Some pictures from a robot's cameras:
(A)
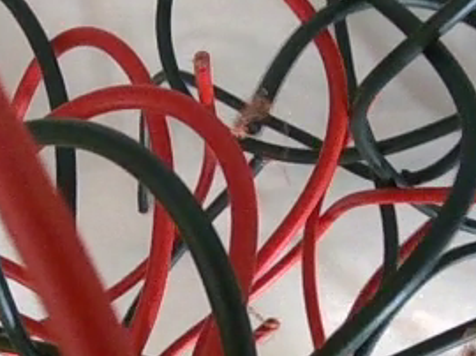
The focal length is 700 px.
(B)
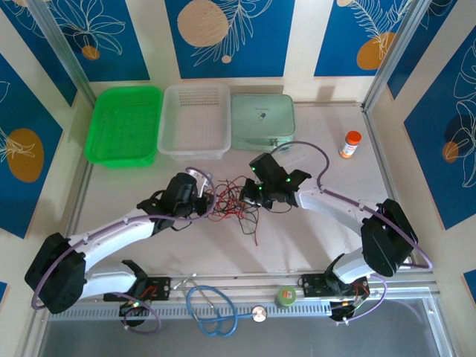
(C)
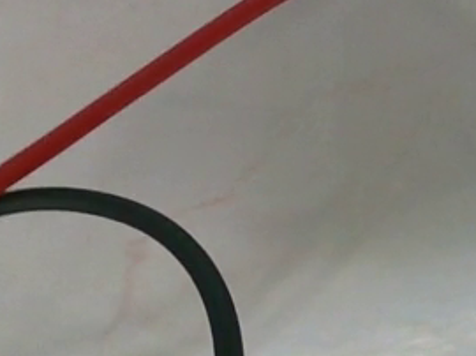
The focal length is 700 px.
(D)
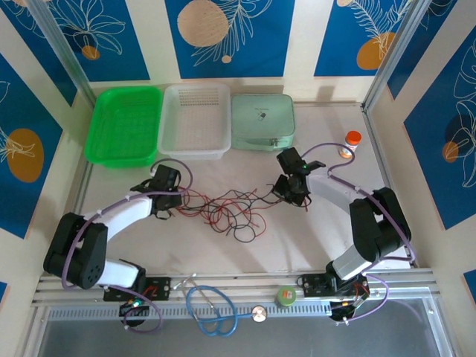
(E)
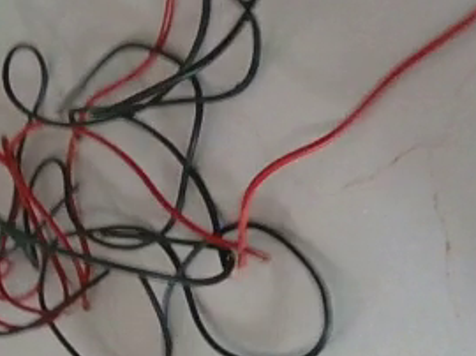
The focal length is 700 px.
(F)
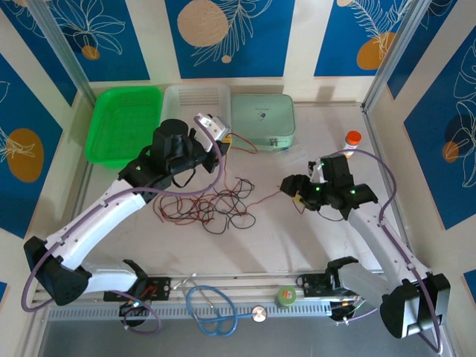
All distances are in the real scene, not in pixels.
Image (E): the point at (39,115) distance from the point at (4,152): 2 inches.
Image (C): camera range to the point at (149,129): 5 inches.
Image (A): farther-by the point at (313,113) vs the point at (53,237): 6 inches.
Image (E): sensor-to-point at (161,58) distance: 12 inches.
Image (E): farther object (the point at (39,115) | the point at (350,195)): The point at (39,115).
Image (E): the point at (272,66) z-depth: 11 inches.
